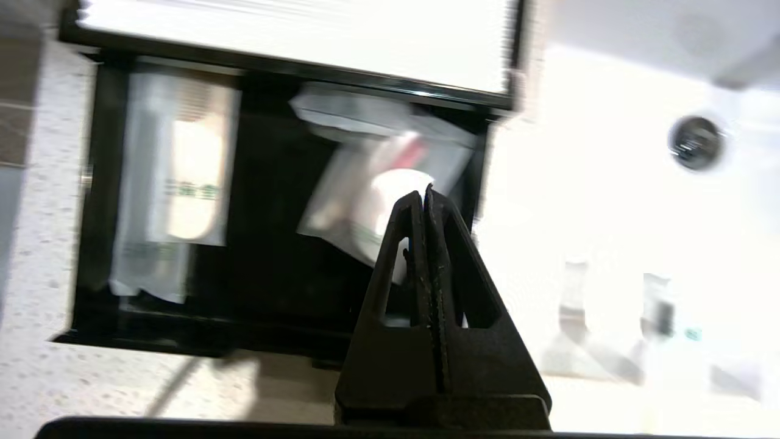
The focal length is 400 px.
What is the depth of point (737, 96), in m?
0.427
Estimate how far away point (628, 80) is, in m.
0.417
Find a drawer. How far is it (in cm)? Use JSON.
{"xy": [277, 285], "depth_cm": 24.1}
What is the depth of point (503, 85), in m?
0.176
